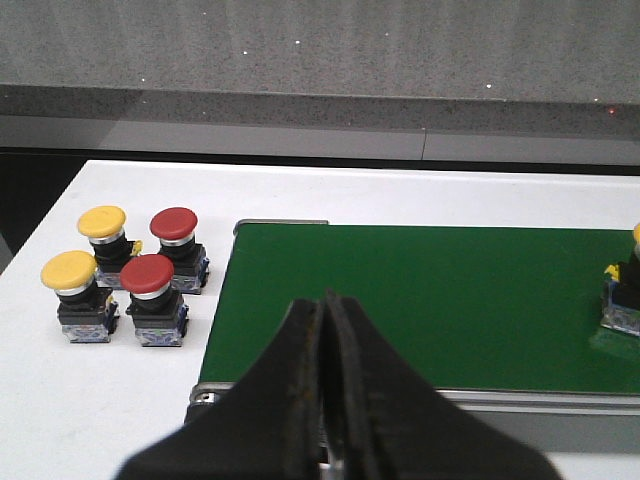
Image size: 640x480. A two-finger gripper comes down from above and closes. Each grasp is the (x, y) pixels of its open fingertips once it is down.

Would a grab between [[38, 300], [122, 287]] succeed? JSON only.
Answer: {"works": true}

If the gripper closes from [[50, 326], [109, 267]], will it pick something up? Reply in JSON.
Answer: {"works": true}

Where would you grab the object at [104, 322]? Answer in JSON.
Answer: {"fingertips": [[43, 294], [118, 294]]}

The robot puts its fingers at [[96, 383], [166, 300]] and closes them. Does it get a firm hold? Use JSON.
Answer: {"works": false, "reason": "finger_hits_object"}

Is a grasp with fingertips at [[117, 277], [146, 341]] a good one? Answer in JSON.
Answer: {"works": false, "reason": "blocked"}

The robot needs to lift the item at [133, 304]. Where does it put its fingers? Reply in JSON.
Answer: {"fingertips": [[114, 312], [193, 284]]}

